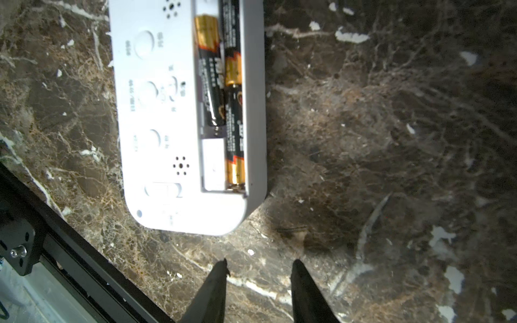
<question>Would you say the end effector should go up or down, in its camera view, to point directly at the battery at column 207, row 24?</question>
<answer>Up</answer>
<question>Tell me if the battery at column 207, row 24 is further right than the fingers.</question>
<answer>Nope</answer>
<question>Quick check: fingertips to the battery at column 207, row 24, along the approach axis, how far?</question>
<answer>3.4 cm</answer>
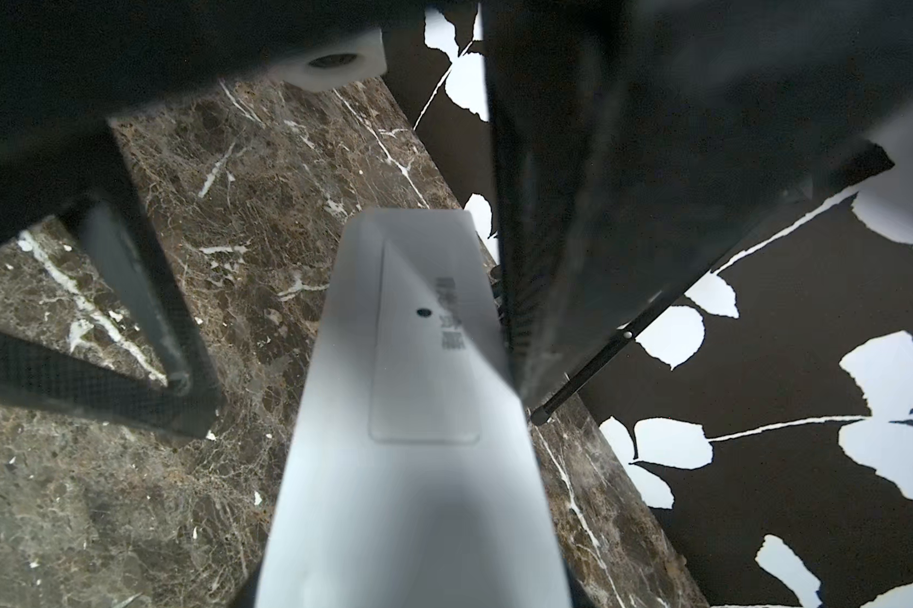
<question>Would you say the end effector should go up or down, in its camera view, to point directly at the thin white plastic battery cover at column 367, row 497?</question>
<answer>Up</answer>
